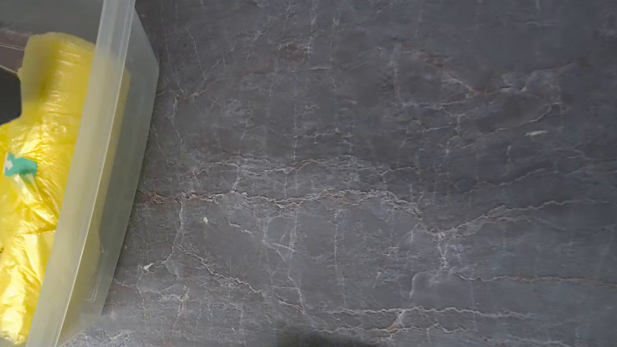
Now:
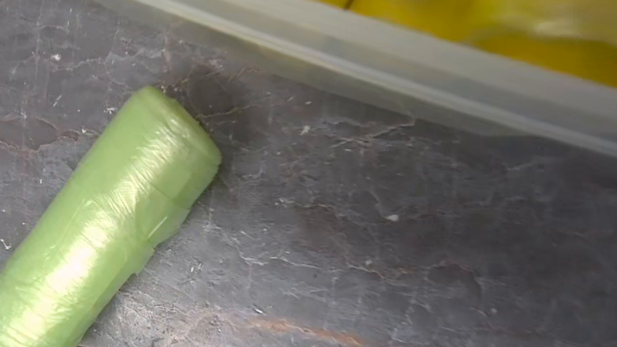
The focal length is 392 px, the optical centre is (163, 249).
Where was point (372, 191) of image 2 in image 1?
out of view
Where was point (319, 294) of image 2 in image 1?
out of view
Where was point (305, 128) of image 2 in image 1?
hidden
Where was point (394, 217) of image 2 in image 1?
out of view
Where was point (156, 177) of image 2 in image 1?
out of view
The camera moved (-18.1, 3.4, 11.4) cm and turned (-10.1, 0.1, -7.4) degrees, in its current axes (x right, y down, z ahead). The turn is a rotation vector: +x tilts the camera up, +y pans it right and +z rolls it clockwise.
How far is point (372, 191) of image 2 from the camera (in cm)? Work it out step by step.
Same point in image 1: out of view, so can't triangulate
Estimated depth ~ 17.5 cm
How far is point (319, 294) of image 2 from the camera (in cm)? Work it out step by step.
Same point in image 1: out of view, so can't triangulate
Estimated depth ~ 18.7 cm
